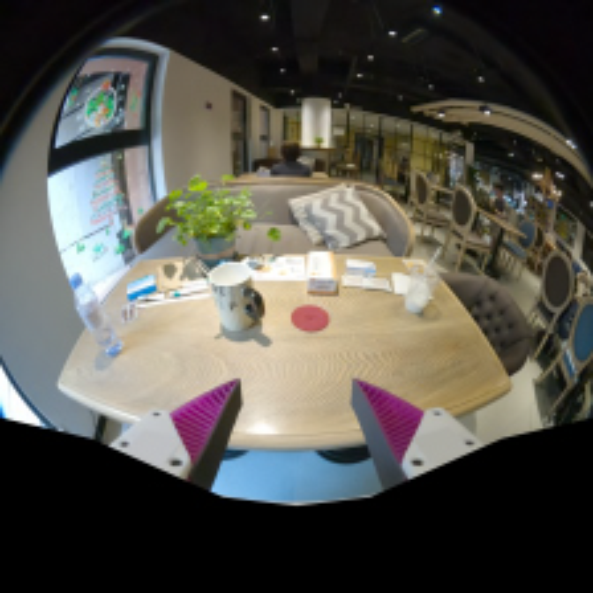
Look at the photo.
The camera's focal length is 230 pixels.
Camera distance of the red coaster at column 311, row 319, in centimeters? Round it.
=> Somewhere near 54cm.
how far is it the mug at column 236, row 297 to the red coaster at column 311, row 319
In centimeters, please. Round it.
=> About 19cm apart.
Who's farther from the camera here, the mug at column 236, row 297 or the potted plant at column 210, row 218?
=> The more distant is the potted plant.
